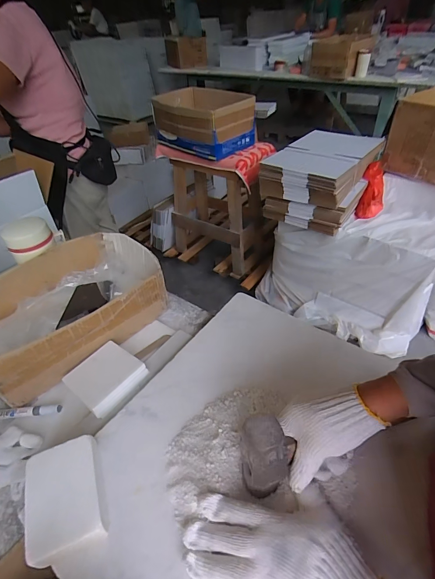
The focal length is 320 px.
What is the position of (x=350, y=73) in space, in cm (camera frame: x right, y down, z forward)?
(87.6, -142.5, 207.8)

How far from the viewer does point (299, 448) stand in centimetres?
33.9

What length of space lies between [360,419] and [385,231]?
1.07m

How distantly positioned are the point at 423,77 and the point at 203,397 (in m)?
2.71

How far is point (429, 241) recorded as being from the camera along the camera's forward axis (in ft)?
3.72

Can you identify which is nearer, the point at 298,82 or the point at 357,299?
the point at 357,299

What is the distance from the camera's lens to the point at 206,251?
6.151 feet

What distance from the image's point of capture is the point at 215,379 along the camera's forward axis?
1.650 feet

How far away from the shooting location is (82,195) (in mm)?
1176

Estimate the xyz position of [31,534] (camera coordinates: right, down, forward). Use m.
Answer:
(-0.192, 0.253, 0.329)

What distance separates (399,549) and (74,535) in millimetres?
341

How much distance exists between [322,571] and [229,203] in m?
1.34

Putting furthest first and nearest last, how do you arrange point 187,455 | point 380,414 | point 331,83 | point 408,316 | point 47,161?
point 331,83, point 408,316, point 47,161, point 187,455, point 380,414

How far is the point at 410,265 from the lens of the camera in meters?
1.13

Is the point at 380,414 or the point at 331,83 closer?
the point at 380,414

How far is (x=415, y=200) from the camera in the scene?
1252 millimetres

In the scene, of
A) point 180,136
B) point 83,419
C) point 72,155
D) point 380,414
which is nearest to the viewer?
point 380,414

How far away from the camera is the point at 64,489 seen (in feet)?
1.19

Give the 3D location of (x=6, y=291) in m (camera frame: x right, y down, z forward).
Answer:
(-0.419, 0.003, 0.632)

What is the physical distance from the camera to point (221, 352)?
53.6cm

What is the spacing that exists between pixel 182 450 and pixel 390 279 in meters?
1.10

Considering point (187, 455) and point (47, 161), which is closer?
point (187, 455)

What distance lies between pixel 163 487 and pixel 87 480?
0.09 meters
